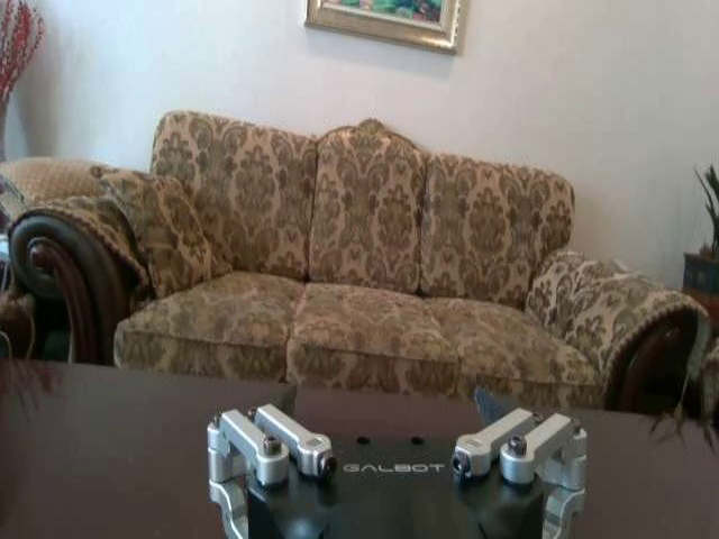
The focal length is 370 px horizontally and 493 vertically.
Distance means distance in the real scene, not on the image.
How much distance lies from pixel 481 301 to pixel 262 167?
111.4 cm

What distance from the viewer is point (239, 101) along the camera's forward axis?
1911mm

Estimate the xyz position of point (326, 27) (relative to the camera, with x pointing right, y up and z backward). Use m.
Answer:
(-0.182, 0.960, -1.882)

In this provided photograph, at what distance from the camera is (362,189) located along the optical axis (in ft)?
5.639

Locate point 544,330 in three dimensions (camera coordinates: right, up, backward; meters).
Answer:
(0.731, -0.166, -1.455)

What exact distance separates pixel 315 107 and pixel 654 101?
6.241ft

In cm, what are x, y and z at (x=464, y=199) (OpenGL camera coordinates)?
(48.7, 27.0, -173.0)

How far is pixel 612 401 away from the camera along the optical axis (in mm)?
1251

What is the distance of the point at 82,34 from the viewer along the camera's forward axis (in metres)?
1.818

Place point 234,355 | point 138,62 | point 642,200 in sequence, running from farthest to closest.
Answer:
1. point 642,200
2. point 138,62
3. point 234,355

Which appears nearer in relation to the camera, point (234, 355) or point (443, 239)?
point (234, 355)

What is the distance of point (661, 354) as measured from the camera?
1.241 meters

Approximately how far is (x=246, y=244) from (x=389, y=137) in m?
0.787

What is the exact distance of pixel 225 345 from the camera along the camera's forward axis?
113.1 cm

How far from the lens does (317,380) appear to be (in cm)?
114.4

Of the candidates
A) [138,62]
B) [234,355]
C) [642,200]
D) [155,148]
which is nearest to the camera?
[234,355]

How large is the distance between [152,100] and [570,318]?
2.124m

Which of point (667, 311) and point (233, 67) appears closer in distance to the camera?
point (667, 311)

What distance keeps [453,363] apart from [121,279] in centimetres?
108.7

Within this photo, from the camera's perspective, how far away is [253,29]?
1.864 m

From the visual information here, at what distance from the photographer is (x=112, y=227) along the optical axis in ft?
3.916

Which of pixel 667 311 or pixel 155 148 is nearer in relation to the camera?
pixel 667 311

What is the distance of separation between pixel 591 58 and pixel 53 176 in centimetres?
263.7
